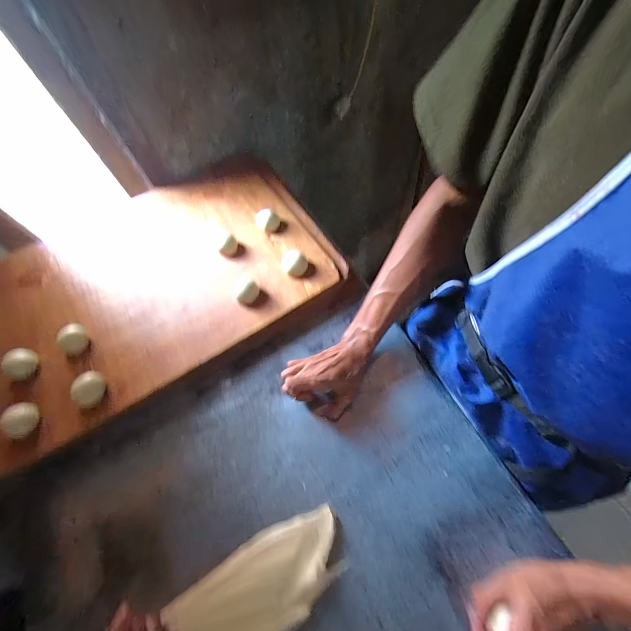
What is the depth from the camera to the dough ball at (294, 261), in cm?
50.5
